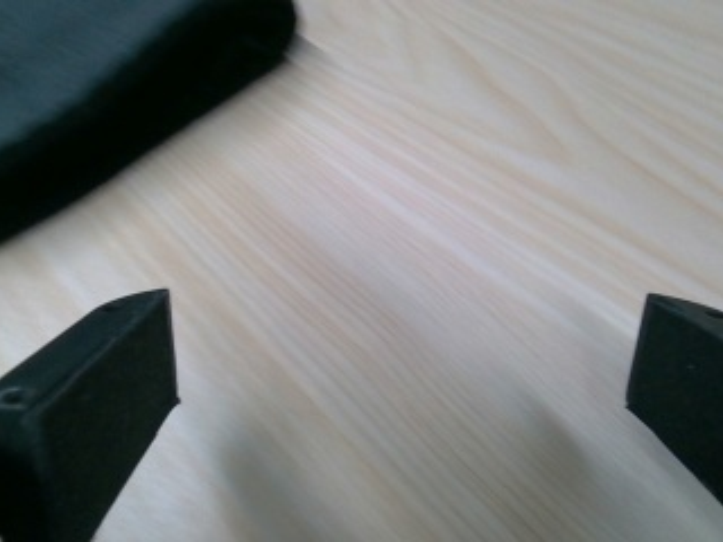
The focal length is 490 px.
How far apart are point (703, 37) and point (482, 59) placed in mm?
82

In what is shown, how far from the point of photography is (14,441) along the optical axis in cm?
5.3

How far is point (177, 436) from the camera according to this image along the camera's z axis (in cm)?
11.0

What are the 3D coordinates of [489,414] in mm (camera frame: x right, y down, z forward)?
(29, 33, 112)

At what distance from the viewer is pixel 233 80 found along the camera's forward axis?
0.556 ft

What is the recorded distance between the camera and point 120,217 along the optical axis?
139mm

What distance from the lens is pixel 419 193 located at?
0.14 metres

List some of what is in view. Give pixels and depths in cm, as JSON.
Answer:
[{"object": "case", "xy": [44, 91], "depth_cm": 16.0}]

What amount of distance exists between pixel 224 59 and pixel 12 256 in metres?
0.10

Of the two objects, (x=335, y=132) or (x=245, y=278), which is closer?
(x=245, y=278)

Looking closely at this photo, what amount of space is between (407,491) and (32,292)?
10.8 cm

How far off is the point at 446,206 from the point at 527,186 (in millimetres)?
25

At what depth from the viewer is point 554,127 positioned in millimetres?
154

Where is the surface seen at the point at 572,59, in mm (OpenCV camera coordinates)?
(72, -72, 169)

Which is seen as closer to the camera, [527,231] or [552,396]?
[552,396]

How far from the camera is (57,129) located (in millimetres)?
149

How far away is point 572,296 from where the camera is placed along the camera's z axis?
0.13 m

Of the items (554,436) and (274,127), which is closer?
(554,436)
